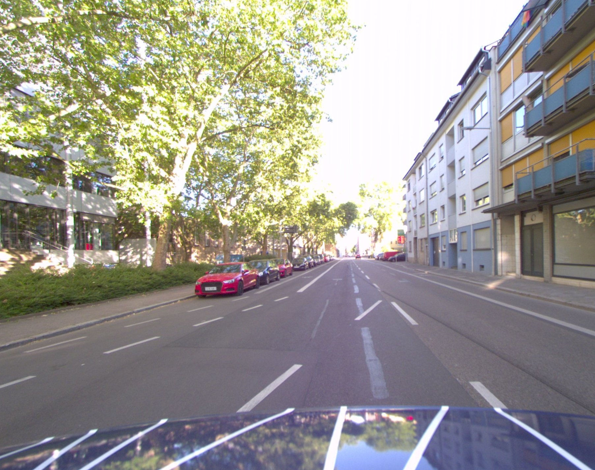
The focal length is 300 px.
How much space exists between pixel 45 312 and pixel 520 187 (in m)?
17.1

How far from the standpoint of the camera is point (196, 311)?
10.5 m

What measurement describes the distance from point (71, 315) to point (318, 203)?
3103cm

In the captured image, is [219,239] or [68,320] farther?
[219,239]

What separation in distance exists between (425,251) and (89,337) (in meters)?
31.7

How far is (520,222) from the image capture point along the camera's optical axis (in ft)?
44.2

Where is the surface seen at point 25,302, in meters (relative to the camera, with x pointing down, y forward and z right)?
(1.96, 9.61, -7.40)

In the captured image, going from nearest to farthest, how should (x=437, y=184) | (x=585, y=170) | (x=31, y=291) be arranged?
(x=585, y=170) → (x=31, y=291) → (x=437, y=184)

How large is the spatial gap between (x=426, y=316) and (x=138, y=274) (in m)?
12.9

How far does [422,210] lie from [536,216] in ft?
70.4

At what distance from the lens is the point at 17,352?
22.4 feet

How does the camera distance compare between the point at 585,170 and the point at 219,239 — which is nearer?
the point at 585,170

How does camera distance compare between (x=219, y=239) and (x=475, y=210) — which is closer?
(x=475, y=210)

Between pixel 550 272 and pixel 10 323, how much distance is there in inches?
717

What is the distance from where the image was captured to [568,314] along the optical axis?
6.86 metres

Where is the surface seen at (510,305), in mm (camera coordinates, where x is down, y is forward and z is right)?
(2206, 8393, 6809)

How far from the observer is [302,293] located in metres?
13.0

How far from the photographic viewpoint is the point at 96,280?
12.9m

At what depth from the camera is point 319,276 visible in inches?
894

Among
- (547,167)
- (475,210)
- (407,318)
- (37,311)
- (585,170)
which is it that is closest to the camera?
(407,318)

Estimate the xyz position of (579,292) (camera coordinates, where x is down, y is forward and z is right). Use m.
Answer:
(2.02, 8.97, 10.00)

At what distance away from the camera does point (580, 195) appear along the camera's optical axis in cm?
963

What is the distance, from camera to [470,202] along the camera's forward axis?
19496mm
